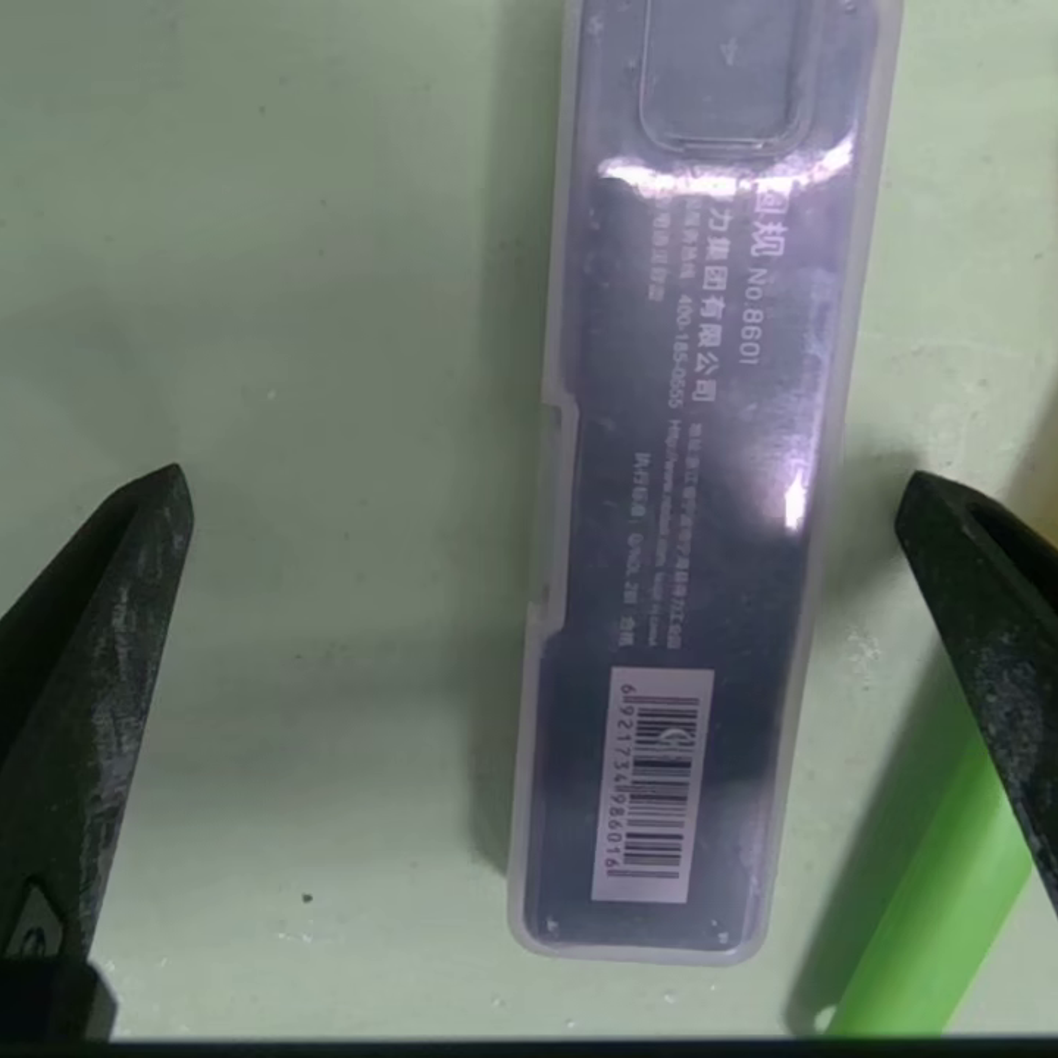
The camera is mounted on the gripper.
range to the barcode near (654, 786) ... 12.4 centimetres
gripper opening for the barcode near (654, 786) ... 1.3 centimetres
